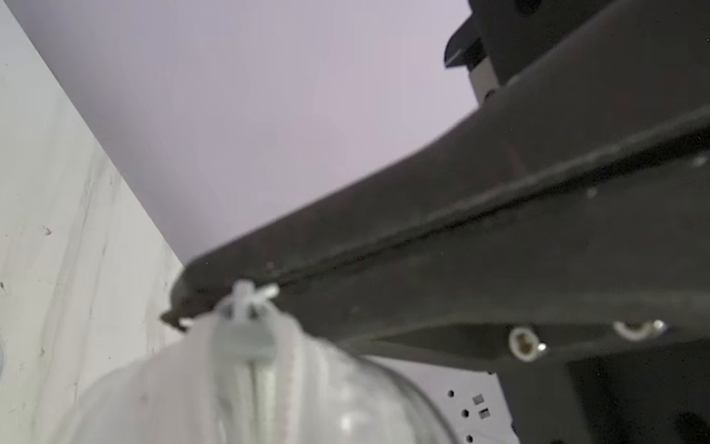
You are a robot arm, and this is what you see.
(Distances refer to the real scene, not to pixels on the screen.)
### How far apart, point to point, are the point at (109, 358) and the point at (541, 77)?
~20.4 in

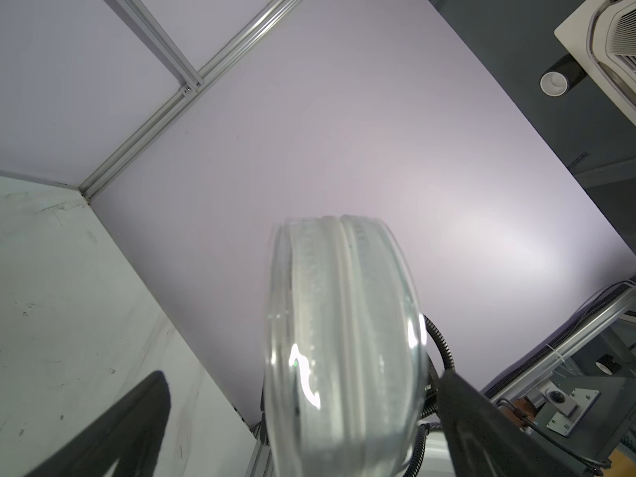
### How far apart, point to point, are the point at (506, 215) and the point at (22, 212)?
~40.0 in

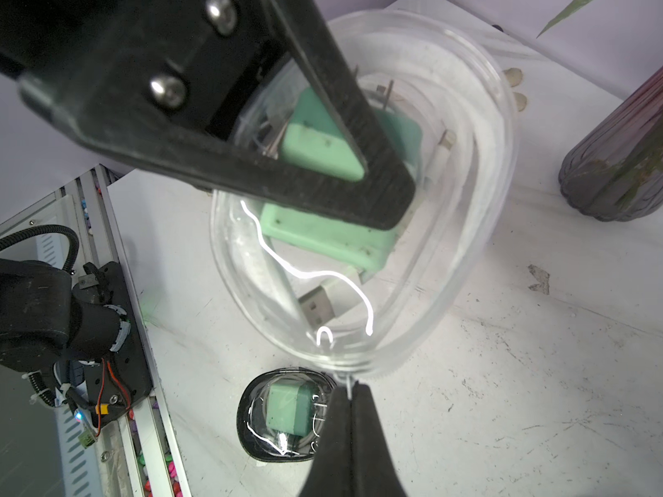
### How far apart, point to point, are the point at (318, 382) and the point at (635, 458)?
~11.5 in

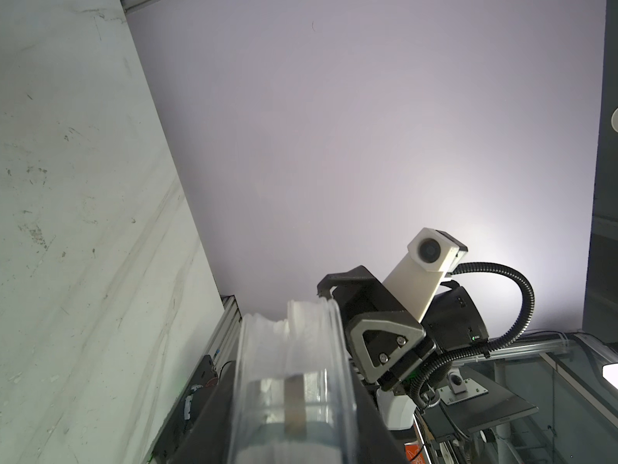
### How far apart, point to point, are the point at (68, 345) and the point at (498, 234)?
~34.5 in

